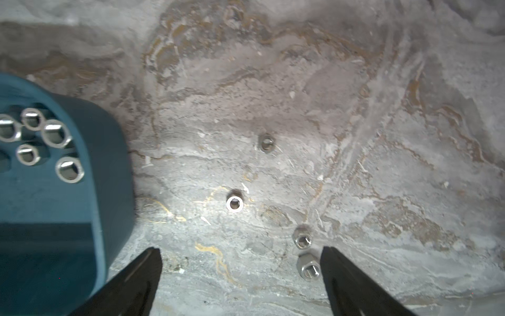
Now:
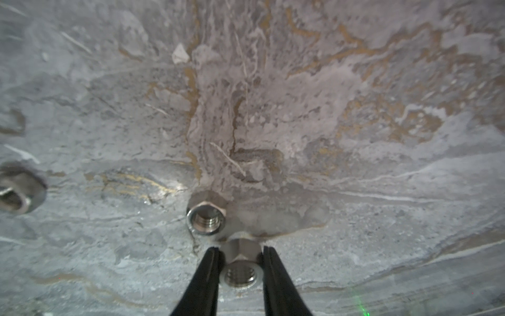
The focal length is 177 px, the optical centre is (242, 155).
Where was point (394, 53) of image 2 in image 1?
[389, 201]
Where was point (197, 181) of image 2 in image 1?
[302, 223]
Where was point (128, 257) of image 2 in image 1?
[250, 249]
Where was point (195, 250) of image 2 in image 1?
[282, 256]
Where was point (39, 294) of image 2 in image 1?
[190, 255]
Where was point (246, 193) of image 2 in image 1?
[318, 235]
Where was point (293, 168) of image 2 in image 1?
[341, 231]
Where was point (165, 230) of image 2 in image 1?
[276, 240]
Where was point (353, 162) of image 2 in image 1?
[366, 237]
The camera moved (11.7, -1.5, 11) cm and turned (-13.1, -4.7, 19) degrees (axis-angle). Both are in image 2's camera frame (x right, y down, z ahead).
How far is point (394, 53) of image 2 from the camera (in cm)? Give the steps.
Same point in image 1: (389, 201)
Lens distortion: small, but non-square pixels can throw off triangulation
Estimated depth ≈ 7.1 cm
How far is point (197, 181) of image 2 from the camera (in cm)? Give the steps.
Same point in image 1: (302, 223)
Lens distortion: small
Corrected for the turn = (302, 223) rotated by (13.1, 4.7, -19) degrees = (328, 157)
Shift in x = 328 - 197 = 131 px
Pixels from centre = 328 - 242 = 86 px
Depth = (focal length * move right - pixels from centre * move ahead) / shift = (177 * 11.7 - 86 * 11) / 131 = (2070.9 - 946) / 131 = 1124.9 / 131 = 8.6 cm
